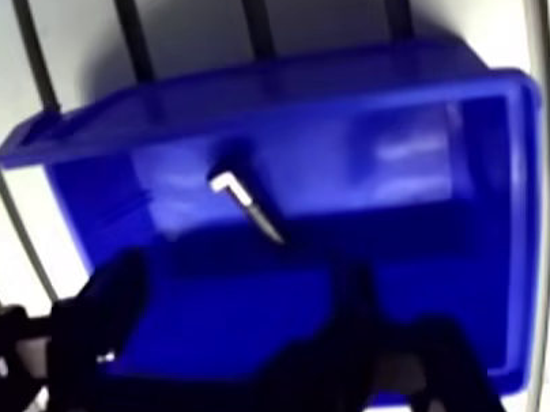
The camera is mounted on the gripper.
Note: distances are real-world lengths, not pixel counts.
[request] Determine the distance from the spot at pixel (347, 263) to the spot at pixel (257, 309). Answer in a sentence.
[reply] The distance of the spot at pixel (347, 263) from the spot at pixel (257, 309) is about 2.5 in.
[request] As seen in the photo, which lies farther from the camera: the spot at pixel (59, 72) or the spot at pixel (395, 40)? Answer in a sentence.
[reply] Seen from the camera, of the spot at pixel (59, 72) and the spot at pixel (395, 40) the further one is the spot at pixel (59, 72).
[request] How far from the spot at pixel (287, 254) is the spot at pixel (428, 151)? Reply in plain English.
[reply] Straight-line distance, the spot at pixel (428, 151) to the spot at pixel (287, 254): 2.8 in.
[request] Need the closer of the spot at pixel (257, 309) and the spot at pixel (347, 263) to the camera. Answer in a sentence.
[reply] In the depth comparison of the spot at pixel (257, 309) and the spot at pixel (347, 263), the closer one is the spot at pixel (347, 263).
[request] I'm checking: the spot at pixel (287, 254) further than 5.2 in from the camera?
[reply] Yes
